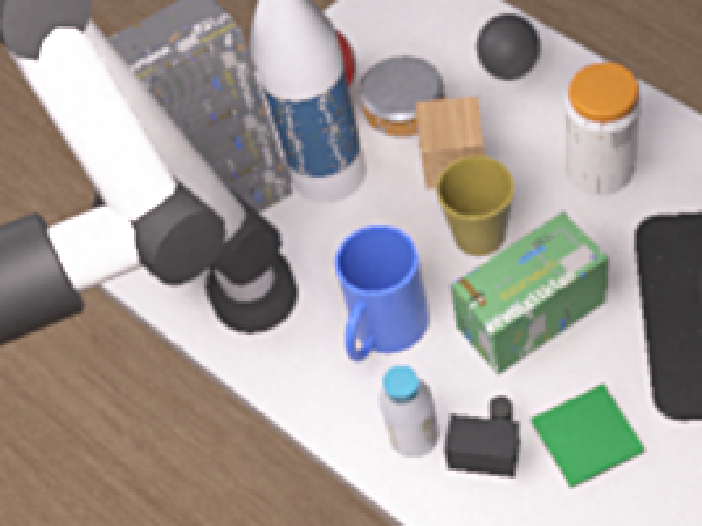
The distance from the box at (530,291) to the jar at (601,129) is 17 cm.
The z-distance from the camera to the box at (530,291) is 104 cm.
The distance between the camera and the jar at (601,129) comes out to 109 cm.
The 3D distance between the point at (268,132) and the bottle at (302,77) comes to 9 cm.
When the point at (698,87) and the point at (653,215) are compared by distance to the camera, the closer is the point at (653,215).
